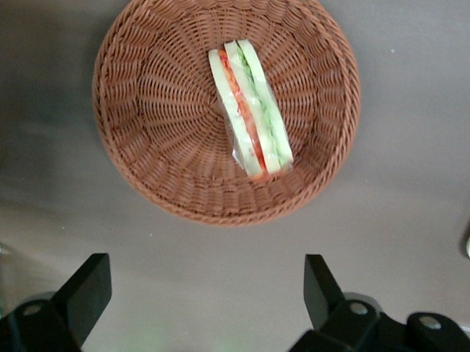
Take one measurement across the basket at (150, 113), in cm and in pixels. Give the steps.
True size ≈ 28.6 cm
Edges: (93, 94), (359, 94)
Size in the image = 359 − 93 = 266 px
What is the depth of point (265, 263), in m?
0.52
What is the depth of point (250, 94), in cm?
33.5
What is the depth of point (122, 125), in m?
0.40
